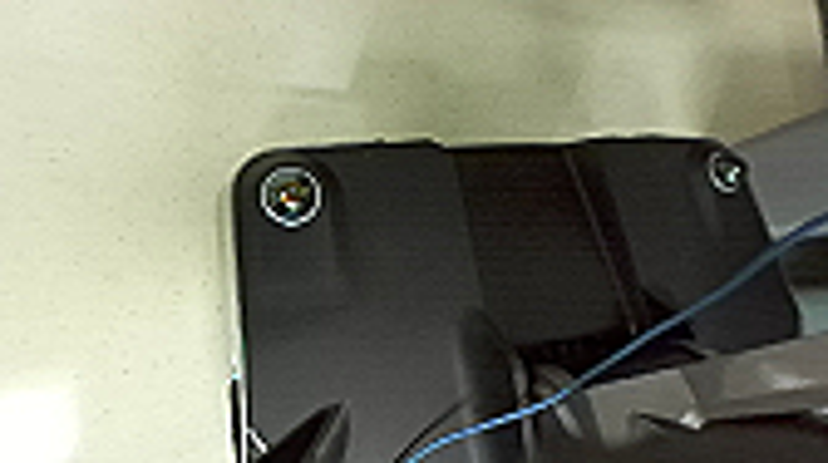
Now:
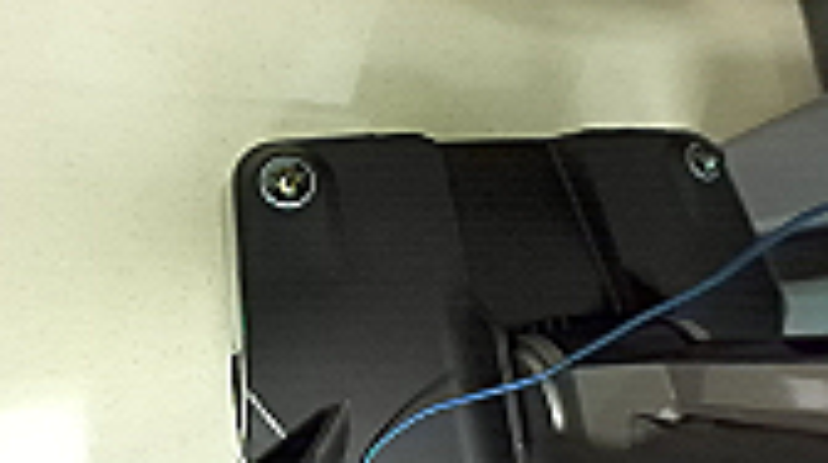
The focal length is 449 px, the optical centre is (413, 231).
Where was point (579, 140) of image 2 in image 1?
[595, 145]
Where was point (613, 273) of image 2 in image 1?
[631, 291]
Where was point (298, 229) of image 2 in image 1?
[301, 247]
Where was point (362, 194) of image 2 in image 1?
[370, 208]
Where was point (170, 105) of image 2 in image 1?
[159, 98]
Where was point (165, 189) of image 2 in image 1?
[155, 188]
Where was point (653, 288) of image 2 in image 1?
[668, 305]
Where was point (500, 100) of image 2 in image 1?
[507, 96]
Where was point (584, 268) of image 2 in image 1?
[599, 285]
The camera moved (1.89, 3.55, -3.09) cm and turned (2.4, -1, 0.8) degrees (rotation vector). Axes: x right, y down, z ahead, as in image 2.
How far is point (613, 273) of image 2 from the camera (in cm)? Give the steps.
In image 1: (631, 291)
Lens distortion: small
Corrected for the turn = (631, 291) rotated by (-2.4, 1, -0.8) degrees = (643, 308)
Parallax in y = 308 - 273 = 35 px
Pixels from centre = 308 - 231 = 77 px
Depth = (focal length * move down - pixels from centre * move ahead) / parallax = (449 * 3.55 - 77 * (-3.09)) / 35 = (1593.95 - (-237.93)) / 35 = 1831.88 / 35 = 52.3 cm
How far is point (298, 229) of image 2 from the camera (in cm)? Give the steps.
In image 1: (301, 247)
Lens distortion: small
Corrected for the turn = (301, 247) rotated by (-2.4, 1, -0.8) degrees = (309, 267)
Parallax in y = 267 - 229 = 38 px
Pixels from centre = 267 - 231 = 36 px
Depth = (focal length * move down - pixels from centre * move ahead) / parallax = (449 * 3.55 - 36 * (-3.09)) / 38 = (1593.95 - (-111.24)) / 38 = 1705.19 / 38 = 44.9 cm
